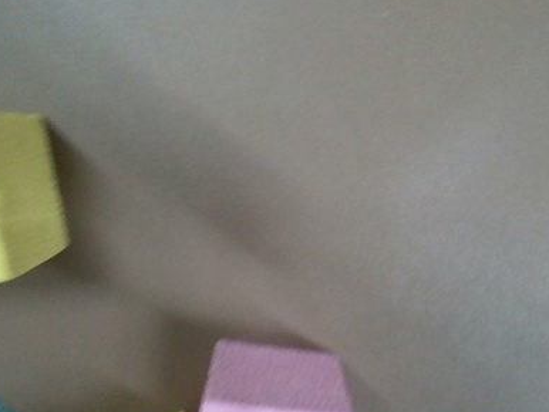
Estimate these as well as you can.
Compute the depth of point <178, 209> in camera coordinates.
Maybe 25.6 centimeters.

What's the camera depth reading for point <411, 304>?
26.3 centimeters.

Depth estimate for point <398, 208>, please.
I'd say 25.6 centimeters.

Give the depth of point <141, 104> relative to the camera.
Around 24.9 centimeters.

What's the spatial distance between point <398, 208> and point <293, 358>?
Around 8.7 centimeters.

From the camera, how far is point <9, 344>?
Point <9, 344> sits about 26.6 centimeters away.

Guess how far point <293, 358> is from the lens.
25.5 centimeters, roughly.

